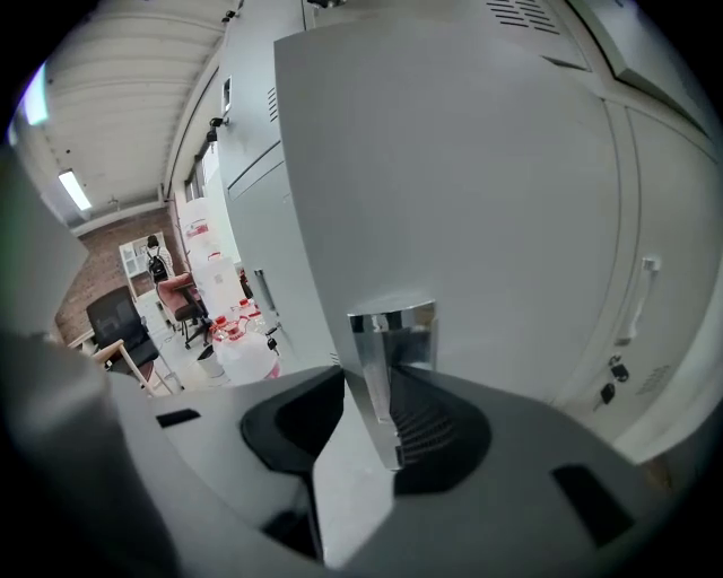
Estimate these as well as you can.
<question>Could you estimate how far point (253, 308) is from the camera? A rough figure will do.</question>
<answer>103 cm</answer>
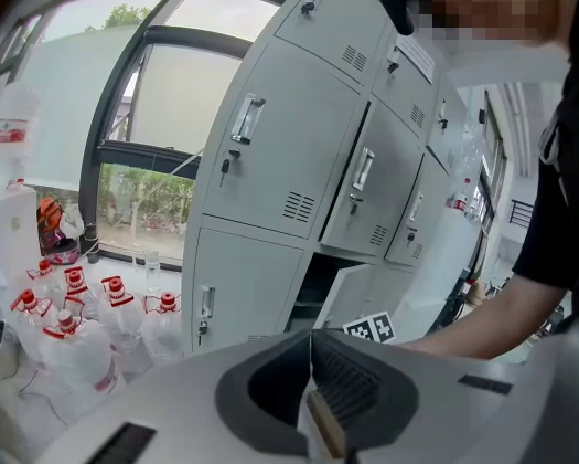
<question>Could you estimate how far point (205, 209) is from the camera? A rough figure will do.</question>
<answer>34 cm</answer>
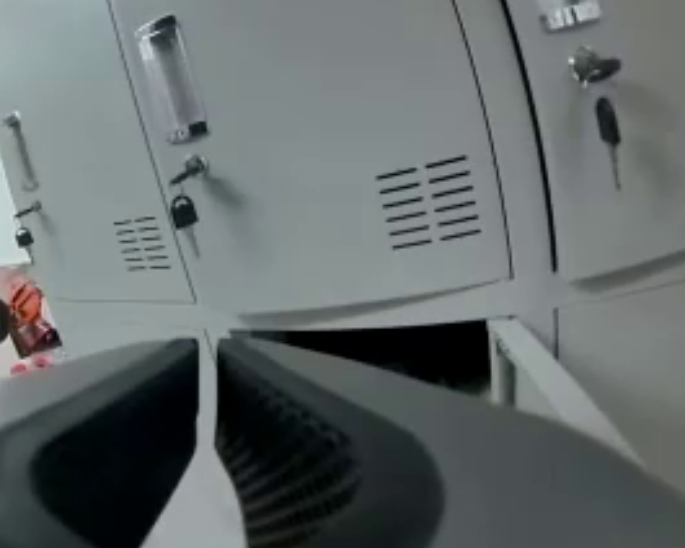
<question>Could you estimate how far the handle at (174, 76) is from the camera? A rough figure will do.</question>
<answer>27 cm</answer>
